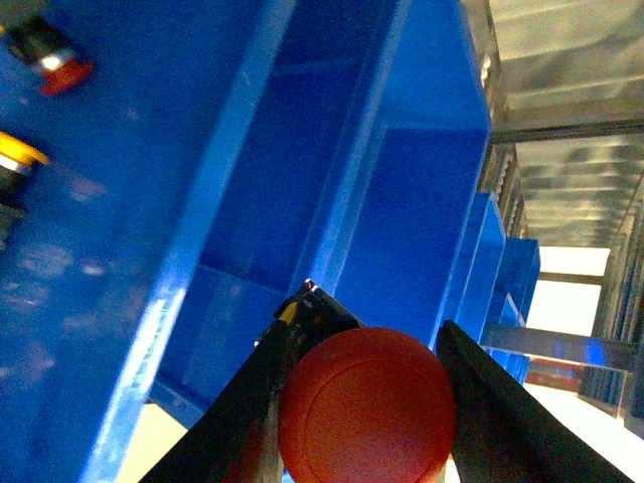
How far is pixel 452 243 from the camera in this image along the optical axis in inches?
22.60

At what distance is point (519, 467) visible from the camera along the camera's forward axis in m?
0.06

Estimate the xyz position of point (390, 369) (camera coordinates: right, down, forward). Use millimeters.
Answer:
(14, 24, 79)

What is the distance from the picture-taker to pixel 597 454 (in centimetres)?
6.2

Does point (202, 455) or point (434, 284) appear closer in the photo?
point (202, 455)

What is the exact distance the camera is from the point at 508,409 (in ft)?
0.23

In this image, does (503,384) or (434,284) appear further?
(434,284)

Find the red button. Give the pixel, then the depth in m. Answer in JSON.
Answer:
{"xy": [364, 406], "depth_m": 0.078}

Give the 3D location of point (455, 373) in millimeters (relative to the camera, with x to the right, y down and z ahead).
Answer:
(28, 27, 84)

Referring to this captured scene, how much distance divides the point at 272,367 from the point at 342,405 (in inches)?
0.61

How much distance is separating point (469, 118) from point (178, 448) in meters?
0.58

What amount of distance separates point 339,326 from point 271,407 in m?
0.04

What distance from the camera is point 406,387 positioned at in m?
0.08

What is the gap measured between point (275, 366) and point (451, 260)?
0.53 m

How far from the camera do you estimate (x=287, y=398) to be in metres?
0.07

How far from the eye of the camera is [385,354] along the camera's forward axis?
0.263ft

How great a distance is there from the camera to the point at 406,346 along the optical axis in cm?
8.3
